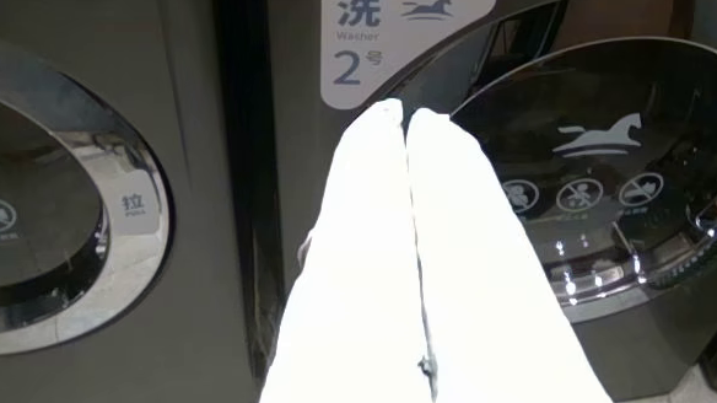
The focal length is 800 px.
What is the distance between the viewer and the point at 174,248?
0.960 meters

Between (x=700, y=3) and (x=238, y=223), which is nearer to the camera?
(x=700, y=3)

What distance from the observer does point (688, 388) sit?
1410 millimetres

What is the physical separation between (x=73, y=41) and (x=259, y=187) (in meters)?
0.323

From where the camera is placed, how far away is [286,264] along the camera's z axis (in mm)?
1039

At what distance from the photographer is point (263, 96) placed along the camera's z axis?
854mm

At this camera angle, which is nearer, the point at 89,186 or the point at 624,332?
the point at 89,186

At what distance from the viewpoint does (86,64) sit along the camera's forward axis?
731 mm

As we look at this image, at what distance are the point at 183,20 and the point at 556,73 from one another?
0.357 m

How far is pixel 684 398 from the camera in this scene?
1.399 meters

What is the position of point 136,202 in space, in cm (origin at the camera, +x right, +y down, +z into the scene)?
(-24.1, 0.0, 88.4)

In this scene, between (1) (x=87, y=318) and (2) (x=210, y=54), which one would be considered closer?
(2) (x=210, y=54)

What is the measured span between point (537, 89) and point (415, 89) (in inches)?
5.04

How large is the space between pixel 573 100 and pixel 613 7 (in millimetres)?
123

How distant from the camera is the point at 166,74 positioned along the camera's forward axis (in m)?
0.758

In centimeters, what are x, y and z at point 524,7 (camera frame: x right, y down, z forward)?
(14.4, -16.8, 71.1)

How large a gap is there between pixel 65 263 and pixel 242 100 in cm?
30.0

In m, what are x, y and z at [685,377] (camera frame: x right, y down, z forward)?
(0.563, 0.303, 1.425)

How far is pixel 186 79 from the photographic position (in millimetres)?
775

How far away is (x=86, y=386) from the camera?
116.2cm

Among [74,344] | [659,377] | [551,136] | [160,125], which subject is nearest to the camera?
[160,125]

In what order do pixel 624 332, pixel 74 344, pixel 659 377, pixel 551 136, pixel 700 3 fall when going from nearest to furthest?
pixel 700 3, pixel 551 136, pixel 74 344, pixel 624 332, pixel 659 377

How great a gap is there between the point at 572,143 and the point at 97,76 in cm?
49.0
